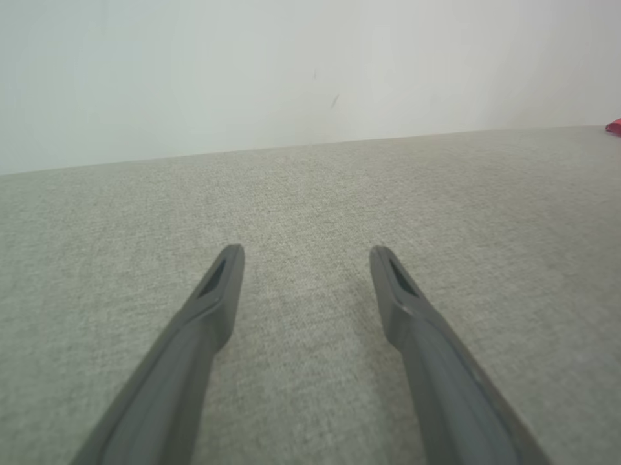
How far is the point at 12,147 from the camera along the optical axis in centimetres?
32.0

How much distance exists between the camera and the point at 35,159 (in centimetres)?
33.4

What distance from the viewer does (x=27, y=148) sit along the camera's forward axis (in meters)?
0.326

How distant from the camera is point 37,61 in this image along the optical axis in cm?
29.0
